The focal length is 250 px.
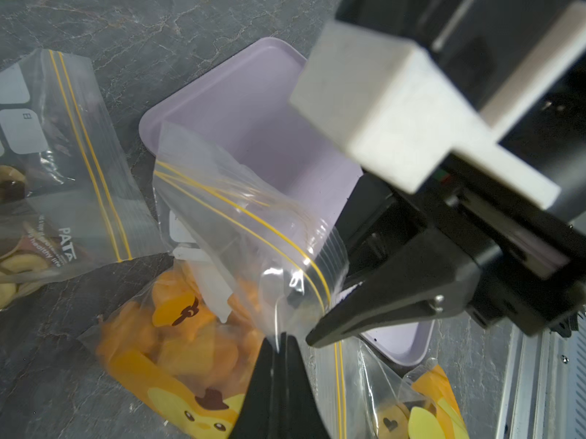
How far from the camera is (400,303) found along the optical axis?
110 millimetres

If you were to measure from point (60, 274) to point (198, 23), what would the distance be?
0.36 m

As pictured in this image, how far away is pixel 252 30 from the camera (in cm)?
37.6

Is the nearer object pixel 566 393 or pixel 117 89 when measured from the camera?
pixel 117 89

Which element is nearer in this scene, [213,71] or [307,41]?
[213,71]

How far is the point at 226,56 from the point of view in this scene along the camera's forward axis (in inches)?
13.24

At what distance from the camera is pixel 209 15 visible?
1.160ft

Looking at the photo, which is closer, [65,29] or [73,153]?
[73,153]

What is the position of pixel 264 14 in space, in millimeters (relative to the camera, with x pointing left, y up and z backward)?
(49, 321, -400)

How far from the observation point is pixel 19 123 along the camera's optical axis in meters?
0.15

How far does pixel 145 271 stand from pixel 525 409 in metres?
0.44

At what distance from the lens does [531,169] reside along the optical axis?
73 millimetres

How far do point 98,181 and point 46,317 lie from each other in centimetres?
10.6

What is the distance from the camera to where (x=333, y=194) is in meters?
0.31

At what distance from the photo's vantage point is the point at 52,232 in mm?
138

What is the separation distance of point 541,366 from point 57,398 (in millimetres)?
520

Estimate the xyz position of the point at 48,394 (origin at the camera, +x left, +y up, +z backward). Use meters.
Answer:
(0.171, -0.114, -0.165)

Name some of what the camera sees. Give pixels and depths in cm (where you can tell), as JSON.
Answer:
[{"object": "stone-look worktop", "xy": [136, 34], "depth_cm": 29.5}, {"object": "lilac rectangular tray", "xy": [253, 113], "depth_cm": 31.5}, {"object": "small round cookies", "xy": [167, 341]}, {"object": "clear yellow-zipped plastic ziploc bag", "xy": [246, 228]}, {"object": "yellow card", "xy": [204, 413], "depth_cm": 14.3}]
